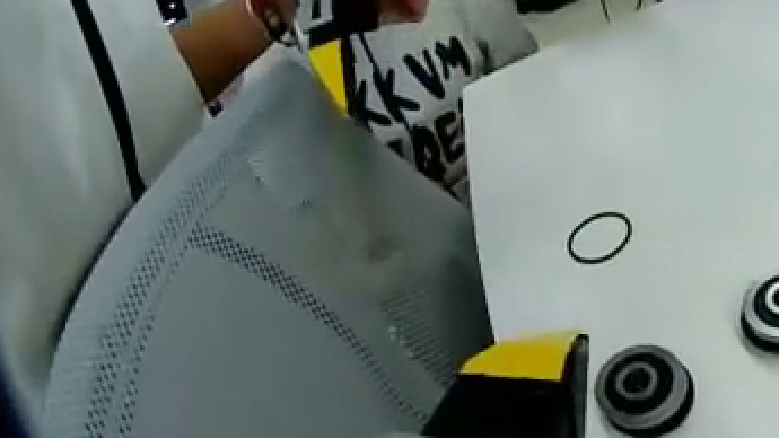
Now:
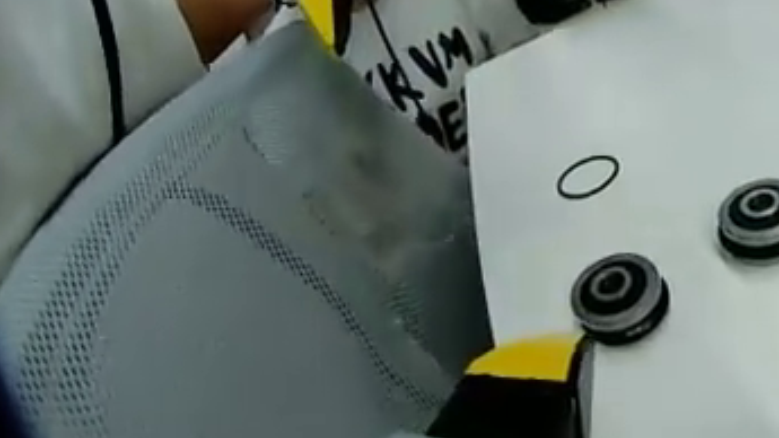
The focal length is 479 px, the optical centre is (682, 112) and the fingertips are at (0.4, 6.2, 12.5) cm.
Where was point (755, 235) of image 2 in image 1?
[777, 331]
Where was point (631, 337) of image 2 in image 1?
[655, 431]
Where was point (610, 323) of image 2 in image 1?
[638, 422]
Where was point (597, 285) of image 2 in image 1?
[621, 381]
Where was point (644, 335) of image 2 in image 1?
[668, 430]
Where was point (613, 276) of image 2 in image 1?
[637, 373]
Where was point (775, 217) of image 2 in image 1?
out of view
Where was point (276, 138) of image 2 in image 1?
[284, 177]
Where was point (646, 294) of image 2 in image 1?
[673, 394]
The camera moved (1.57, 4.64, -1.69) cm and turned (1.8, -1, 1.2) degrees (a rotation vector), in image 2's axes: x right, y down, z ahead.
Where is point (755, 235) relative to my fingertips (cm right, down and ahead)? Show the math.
Same point in image 1: (777, 331)
Lens distortion: too large to triangulate
Depth ≈ 20.2 cm
Right of the camera ≈ 3.2 cm
Down from the camera ≈ 5.4 cm
From the fingertips = (right, down, depth) - fingertips = (3.2, 5.4, 20.2) - (0.4, 6.2, 12.5) = (2.8, -0.8, 7.7) cm
If I closed now, would that point be between the fingertips? no
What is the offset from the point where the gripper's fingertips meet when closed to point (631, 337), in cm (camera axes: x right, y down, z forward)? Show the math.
Same point in image 1: (655, 431)
Lens distortion: too large to triangulate
Depth ≈ 18.2 cm
Right of the camera ≈ -2.1 cm
Down from the camera ≈ 9.3 cm
From the fingertips = (right, down, depth) - fingertips = (-2.1, 9.3, 18.2) - (0.4, 6.2, 12.5) = (-2.5, 3.1, 5.7) cm
If I closed now, would that point be between the fingertips? no
